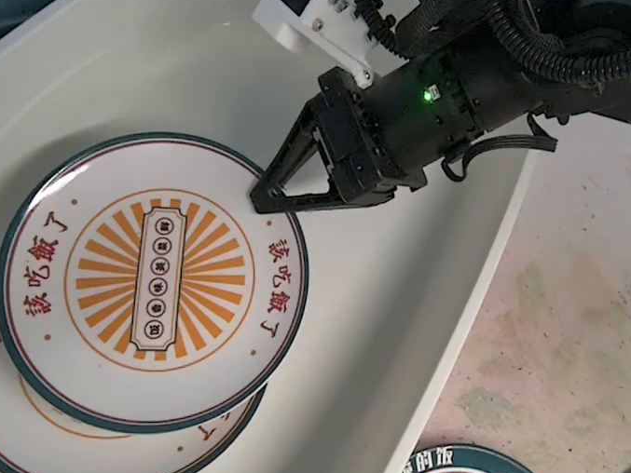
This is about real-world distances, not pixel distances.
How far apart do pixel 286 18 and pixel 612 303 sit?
1.175ft

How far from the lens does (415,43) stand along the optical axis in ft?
1.094

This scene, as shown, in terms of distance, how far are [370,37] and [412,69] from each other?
1.82 inches

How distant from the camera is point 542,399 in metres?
0.467

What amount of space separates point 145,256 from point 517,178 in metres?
0.261

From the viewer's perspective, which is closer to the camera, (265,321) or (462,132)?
(462,132)

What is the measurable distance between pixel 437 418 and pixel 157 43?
351 mm

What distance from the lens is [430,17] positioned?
12.56 inches

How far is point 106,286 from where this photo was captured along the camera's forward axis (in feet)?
1.380

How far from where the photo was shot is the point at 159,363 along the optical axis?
16.10 inches

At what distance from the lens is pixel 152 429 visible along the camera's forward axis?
1.286 ft

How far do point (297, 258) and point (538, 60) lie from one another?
209mm

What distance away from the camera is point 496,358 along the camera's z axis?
47.9cm

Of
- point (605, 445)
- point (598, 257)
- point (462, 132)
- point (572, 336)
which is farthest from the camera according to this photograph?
point (598, 257)

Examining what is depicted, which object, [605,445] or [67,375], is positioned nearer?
[67,375]

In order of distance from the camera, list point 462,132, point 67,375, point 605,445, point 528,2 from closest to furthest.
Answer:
point 528,2, point 462,132, point 67,375, point 605,445

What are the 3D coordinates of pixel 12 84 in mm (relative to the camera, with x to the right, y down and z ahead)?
(-182, -87, 447)

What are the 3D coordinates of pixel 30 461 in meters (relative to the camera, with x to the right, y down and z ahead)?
(-0.153, 0.119, 0.384)

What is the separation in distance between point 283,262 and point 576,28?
231mm

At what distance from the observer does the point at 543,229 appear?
0.551 metres

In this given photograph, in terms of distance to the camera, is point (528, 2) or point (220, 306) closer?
point (528, 2)

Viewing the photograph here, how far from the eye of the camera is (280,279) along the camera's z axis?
429 mm

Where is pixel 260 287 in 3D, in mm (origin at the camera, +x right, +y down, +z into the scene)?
(-32, 33, 427)
